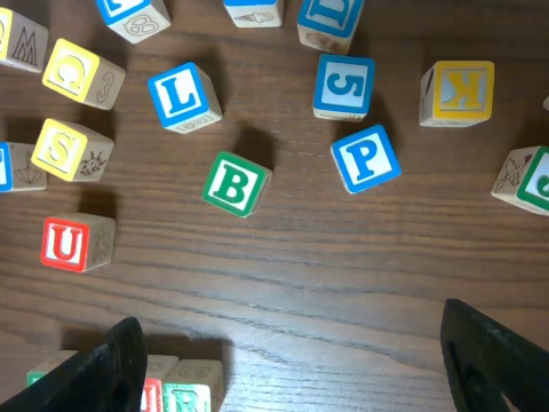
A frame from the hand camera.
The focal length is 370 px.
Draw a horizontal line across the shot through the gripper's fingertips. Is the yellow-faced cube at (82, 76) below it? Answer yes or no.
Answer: No.
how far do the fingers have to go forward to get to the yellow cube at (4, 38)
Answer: Projected onto the approach axis, the distance from the fingertips to the yellow cube at (4, 38) comes to 0.170 m.
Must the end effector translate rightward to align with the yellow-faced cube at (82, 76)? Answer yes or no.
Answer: no
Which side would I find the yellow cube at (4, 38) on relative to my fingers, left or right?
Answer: The lateral correction needed for the yellow cube at (4, 38) is to the left.
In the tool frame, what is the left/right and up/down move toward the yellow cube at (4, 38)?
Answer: The in-plane displacement from the gripper axis to the yellow cube at (4, 38) amounts to 0.169 m left and 0.070 m up.
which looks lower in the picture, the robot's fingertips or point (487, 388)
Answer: Point (487, 388) is lower in the picture.
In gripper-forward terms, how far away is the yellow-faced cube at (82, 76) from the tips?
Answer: For the fingertips to be even with the yellow-faced cube at (82, 76), the arm must advance 0.157 m.
